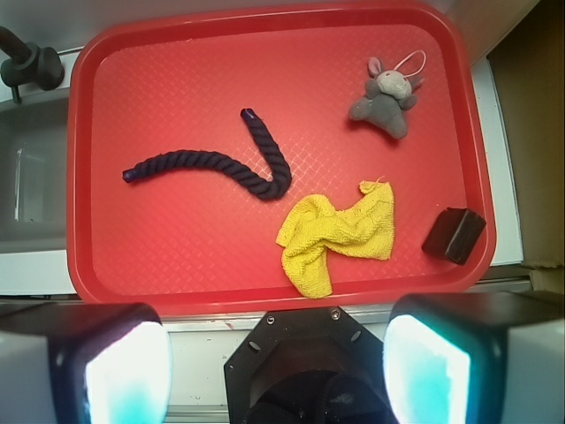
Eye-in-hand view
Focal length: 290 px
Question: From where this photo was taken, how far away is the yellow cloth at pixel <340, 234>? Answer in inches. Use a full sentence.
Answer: The estimated depth of the yellow cloth at pixel <340, 234> from the camera is 11.6in.

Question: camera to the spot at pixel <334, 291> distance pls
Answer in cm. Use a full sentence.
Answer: The distance from the camera to the spot at pixel <334, 291> is 30.1cm.

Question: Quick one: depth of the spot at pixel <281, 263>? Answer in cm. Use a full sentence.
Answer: Relative to the camera, the spot at pixel <281, 263> sits at a depth of 31.8cm.

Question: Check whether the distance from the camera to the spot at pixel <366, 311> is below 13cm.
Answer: no

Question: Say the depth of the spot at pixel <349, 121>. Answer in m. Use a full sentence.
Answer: The spot at pixel <349, 121> appears at a camera distance of 0.333m.

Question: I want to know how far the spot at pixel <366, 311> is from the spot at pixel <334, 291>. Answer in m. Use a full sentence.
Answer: Measured point to point, the spot at pixel <366, 311> and the spot at pixel <334, 291> are 0.044m apart.

